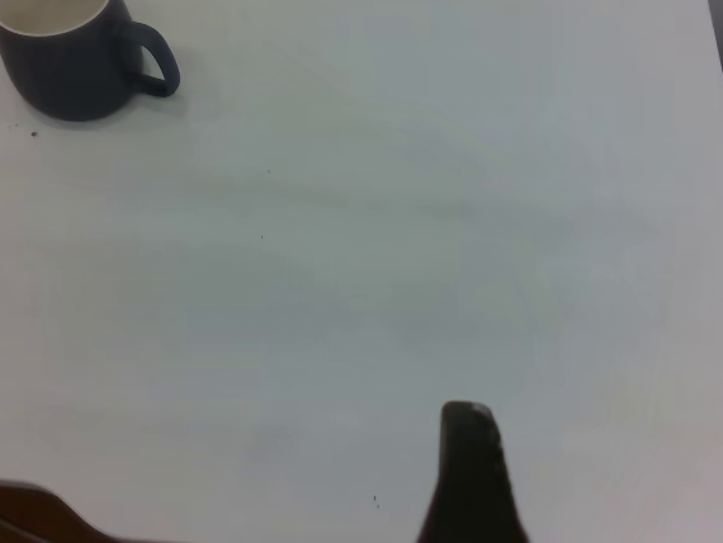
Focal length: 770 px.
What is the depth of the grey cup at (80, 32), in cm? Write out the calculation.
Real size: about 9.1 cm
Endpoints: (1, 59), (130, 17)
Size in the image = sqrt((130 - 1)^2 + (59 - 17)^2) = 136 px
Distance from the camera = focal length * real size / size in the image = 770 * 9.1 / 136 = 51.5 cm
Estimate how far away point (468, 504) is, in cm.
9.4
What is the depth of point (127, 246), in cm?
52.7
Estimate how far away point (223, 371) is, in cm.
48.6
